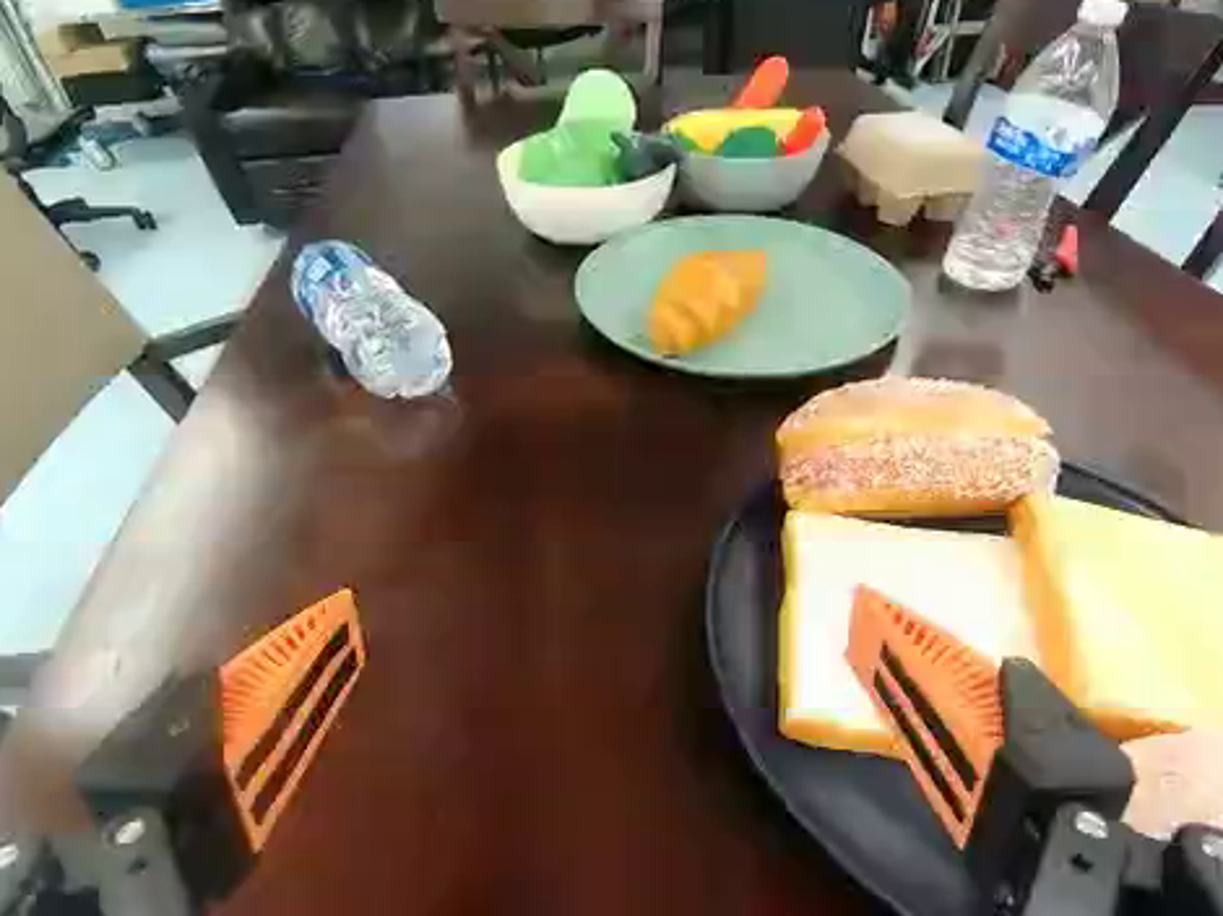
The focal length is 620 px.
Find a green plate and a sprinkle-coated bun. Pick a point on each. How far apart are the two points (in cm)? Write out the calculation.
Green plate: at (852, 331), depth ≈ 44.7 cm
Sprinkle-coated bun: at (917, 446), depth ≈ 27.7 cm
Offset in the image plane ≈ 10.0 cm
Depth offset = 44.7 - 27.7 = 17.0 cm
Total distance = √(offset in the image plane² + depth offset²) = √(10.0² + 17.0²) = 19.7 cm
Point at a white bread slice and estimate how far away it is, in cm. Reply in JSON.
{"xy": [867, 550], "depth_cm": 27.9}
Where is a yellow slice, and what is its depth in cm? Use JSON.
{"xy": [1190, 612], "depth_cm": 23.4}
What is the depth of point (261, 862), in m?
0.22
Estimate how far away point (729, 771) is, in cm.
23.5
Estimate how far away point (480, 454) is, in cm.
36.7
